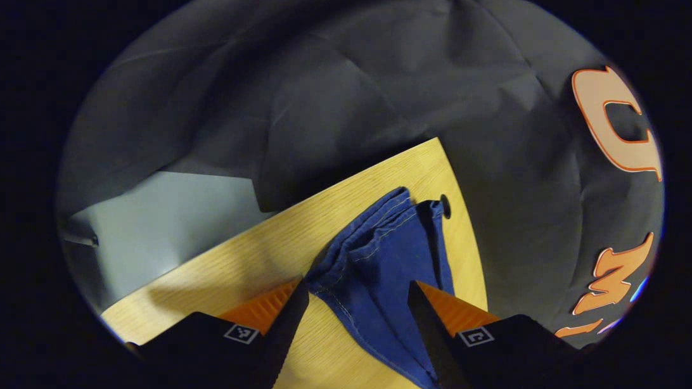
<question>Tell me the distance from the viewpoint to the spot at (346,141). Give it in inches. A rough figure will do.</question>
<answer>Roughly 22 in</answer>
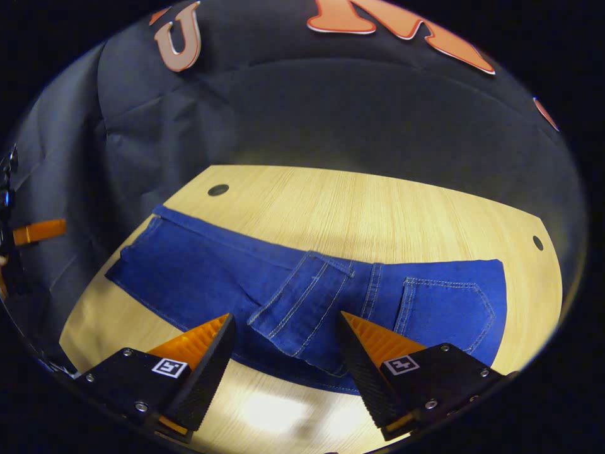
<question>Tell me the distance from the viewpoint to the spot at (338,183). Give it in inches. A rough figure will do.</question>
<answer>Roughly 17 in</answer>
